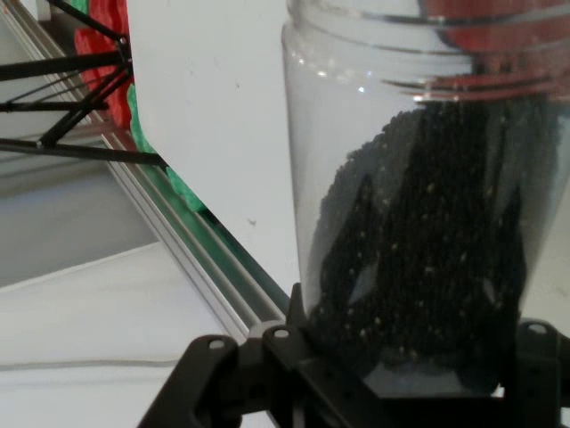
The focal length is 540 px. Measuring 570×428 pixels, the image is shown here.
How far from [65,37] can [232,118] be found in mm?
1088

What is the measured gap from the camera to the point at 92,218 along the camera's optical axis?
918 millimetres

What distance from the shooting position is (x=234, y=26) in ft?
1.415

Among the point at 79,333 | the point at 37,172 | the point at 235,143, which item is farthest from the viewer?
the point at 37,172

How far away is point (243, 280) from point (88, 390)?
22.5cm

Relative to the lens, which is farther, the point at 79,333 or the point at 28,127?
the point at 28,127

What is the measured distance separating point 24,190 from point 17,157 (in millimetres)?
101

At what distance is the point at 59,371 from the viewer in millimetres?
665

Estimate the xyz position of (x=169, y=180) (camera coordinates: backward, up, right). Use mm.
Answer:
(-901, 55, -194)

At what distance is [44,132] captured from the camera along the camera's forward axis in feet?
3.441

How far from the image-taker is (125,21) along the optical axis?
0.845m

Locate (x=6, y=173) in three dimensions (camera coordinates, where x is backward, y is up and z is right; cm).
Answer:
(-99.0, 7.3, -50.7)

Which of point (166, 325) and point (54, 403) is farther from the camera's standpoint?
point (166, 325)

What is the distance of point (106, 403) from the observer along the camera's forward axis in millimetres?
635

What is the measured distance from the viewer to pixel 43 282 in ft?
2.590

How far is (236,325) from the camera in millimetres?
656

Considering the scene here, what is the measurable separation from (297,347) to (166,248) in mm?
728
